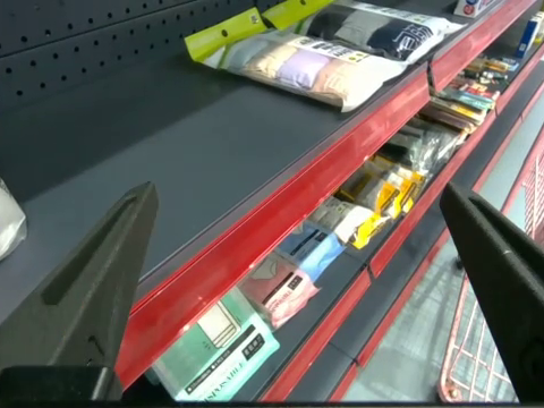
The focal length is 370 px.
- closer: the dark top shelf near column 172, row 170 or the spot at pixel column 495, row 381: dark top shelf near column 172, row 170
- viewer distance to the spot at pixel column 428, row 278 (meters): 1.293
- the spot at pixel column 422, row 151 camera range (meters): 0.947
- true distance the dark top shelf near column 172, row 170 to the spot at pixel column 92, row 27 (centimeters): 25.7
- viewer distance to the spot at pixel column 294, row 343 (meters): 0.643
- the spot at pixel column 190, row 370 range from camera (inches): 21.4
